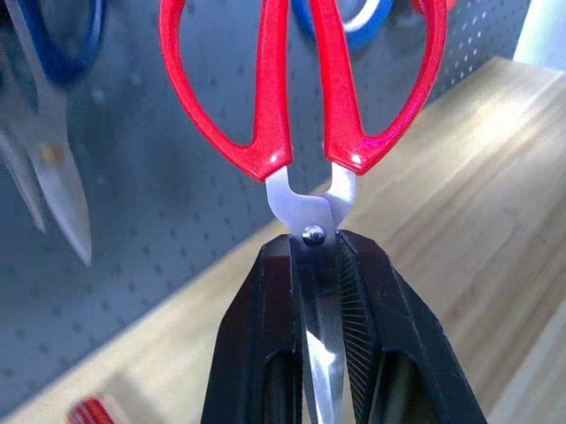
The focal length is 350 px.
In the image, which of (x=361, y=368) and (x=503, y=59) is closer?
(x=361, y=368)

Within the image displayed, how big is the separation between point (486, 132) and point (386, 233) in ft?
0.691

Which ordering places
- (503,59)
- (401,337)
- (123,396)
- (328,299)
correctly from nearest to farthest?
(401,337) < (328,299) < (123,396) < (503,59)

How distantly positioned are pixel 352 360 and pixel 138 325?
27.6 centimetres

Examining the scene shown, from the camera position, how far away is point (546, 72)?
0.507 meters

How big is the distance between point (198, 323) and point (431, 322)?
10.35 inches

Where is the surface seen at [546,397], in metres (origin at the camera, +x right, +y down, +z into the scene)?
(0.171, 0.118, 0.221)

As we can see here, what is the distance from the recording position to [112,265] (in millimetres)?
286

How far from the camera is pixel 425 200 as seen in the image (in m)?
0.356

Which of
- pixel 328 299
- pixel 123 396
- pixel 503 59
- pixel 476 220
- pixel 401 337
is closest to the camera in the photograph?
pixel 401 337

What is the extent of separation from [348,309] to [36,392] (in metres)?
0.317

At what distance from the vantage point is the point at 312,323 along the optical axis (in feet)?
0.300

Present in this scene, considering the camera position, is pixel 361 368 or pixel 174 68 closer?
pixel 361 368

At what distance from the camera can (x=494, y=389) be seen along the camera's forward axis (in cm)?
22.7

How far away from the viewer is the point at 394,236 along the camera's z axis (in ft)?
1.081

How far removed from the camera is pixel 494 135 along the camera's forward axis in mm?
414

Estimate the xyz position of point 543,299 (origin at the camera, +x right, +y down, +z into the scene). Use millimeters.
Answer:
(202, 65, 263)

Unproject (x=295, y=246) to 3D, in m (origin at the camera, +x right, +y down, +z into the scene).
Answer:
(0.004, 0.008, 0.096)

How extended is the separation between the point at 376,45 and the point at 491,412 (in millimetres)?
336

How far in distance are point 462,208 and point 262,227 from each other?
20.4 cm

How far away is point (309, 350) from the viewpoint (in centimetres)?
9.2

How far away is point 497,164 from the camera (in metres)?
0.378

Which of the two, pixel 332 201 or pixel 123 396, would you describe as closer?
pixel 332 201
